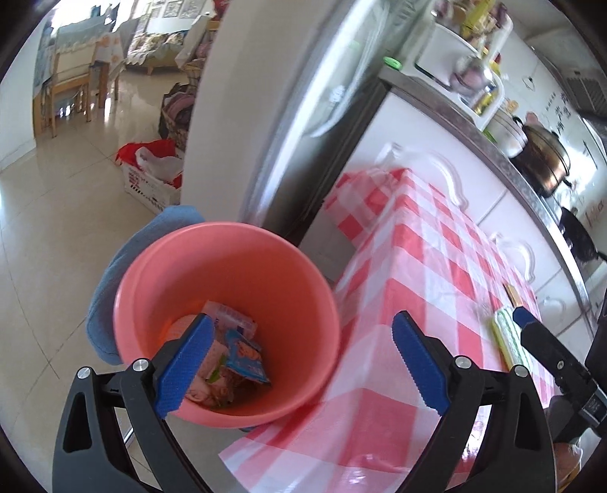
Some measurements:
Operator: As seen in the photo, which lies farther from the camera: the surface at x=141, y=99 or the surface at x=301, y=310? Return JSON.
Robot: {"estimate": "surface at x=141, y=99"}
Operator: What's the z-distance of the surface at x=154, y=268 from the camera? (Unit: inches) Return JSON.
Robot: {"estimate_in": 7.9}
Operator: For the surface at x=273, y=431 and the surface at x=149, y=105, which is farther from the camera? Return JSON.
Robot: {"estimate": "surface at x=149, y=105"}
Operator: the surface at x=166, y=121 or the surface at x=197, y=148 nearer to camera
Return JSON.
Robot: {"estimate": "surface at x=197, y=148"}
